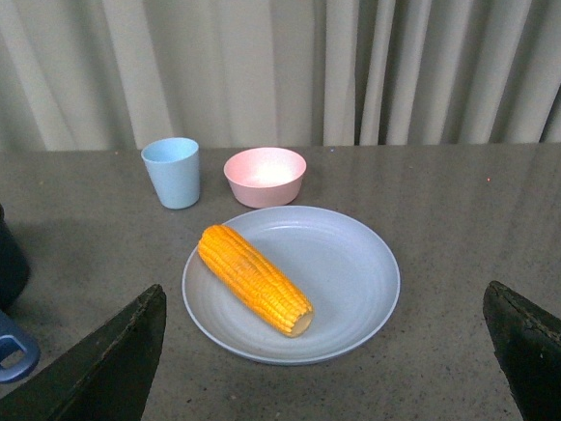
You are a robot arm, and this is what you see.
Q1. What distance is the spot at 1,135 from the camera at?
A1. Roughly 74 centimeters from the viewpoint.

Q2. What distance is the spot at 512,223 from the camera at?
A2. Roughly 51 centimeters from the viewpoint.

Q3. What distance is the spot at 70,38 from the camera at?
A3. Roughly 62 centimeters from the viewpoint.

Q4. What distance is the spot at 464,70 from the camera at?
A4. Roughly 66 centimeters from the viewpoint.

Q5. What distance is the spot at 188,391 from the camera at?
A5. Roughly 33 centimeters from the viewpoint.

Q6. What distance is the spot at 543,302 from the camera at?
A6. Roughly 40 centimeters from the viewpoint.

